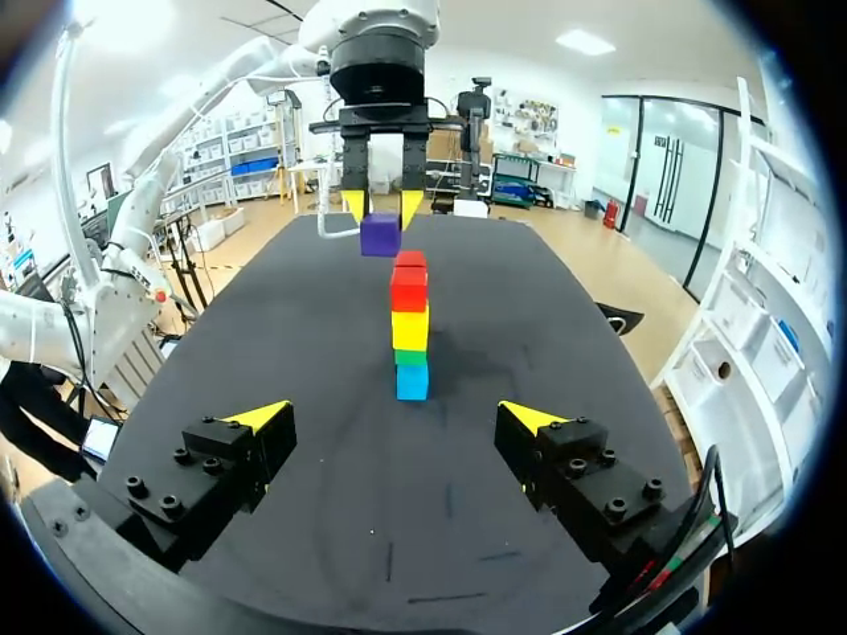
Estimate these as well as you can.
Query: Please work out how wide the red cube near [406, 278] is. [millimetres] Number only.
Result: 30
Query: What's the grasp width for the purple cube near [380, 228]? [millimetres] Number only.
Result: 33
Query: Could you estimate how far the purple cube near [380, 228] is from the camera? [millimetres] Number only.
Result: 220
